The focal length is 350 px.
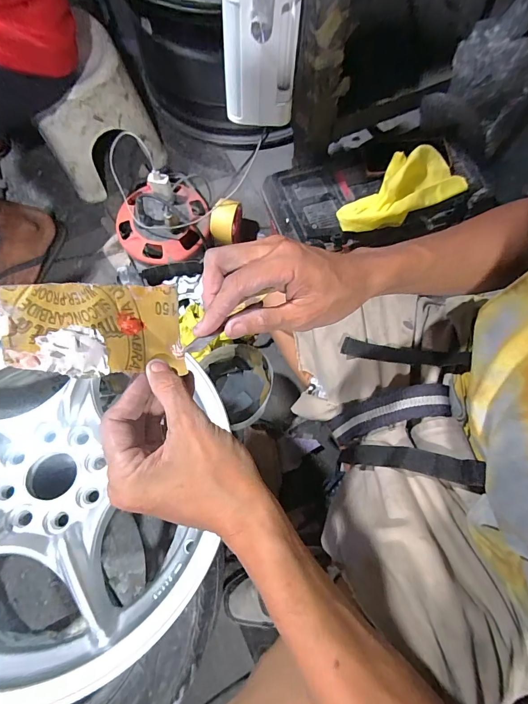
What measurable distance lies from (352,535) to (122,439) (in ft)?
0.923

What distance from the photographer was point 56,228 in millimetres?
847

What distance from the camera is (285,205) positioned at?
66.4 centimetres

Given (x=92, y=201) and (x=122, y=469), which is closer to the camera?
(x=122, y=469)

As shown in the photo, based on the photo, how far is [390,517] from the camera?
0.345m

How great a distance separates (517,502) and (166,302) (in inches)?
11.69

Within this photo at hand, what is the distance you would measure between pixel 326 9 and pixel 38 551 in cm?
74.5

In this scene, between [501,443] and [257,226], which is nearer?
[501,443]

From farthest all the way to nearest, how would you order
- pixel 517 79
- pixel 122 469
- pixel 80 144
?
1. pixel 80 144
2. pixel 517 79
3. pixel 122 469

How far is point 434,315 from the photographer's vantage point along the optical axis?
477 mm

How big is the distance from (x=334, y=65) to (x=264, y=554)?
0.675 metres

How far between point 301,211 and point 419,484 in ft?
1.627

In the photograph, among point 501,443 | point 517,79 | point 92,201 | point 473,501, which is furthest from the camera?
point 92,201

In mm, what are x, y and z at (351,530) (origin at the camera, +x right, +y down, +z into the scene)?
(98, 201, 380)

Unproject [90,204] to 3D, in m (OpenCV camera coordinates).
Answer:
(-0.421, -0.354, 0.896)

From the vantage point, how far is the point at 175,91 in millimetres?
872

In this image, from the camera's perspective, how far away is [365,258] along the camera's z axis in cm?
31.5

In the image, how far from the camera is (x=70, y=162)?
818 mm

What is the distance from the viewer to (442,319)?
469mm

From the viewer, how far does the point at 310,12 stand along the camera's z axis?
49.0 centimetres

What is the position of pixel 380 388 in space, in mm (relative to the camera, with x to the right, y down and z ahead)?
(147, 48, 439)

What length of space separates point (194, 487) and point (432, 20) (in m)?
1.329

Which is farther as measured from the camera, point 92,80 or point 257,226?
point 257,226
